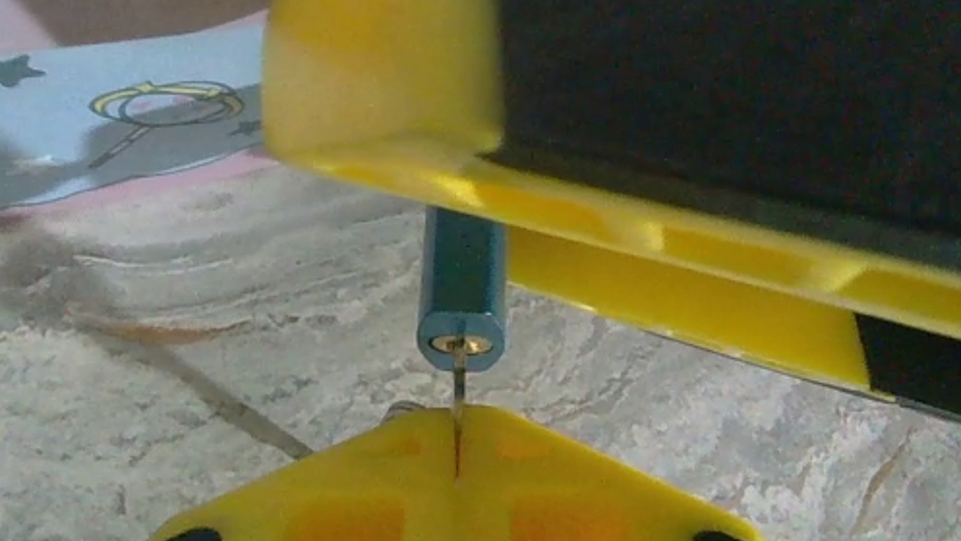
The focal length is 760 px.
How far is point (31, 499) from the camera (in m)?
0.104
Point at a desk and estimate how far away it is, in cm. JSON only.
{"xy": [49, 439], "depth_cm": 10.8}
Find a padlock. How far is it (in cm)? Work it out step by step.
Location: (461, 281)
Edges: (422, 287), (505, 294)
Apparent span = √((505 - 422)² + (294 - 287)²) = 83 px
Real span ≈ 1.0 cm
Depth = focal length · real span / apparent span = 760 · 1.0 / 83 = 9.2 cm
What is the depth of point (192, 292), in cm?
12.4
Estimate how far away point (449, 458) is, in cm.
7.6
